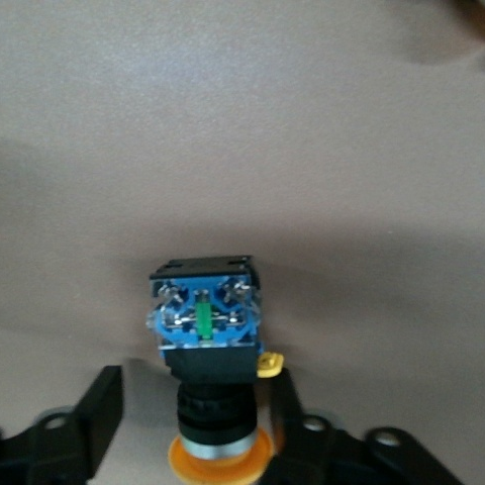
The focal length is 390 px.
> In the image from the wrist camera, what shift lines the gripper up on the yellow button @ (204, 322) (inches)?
Right by 0.2 inches and up by 1.6 inches.
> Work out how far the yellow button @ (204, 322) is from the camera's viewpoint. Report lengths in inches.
About 4.8 inches.
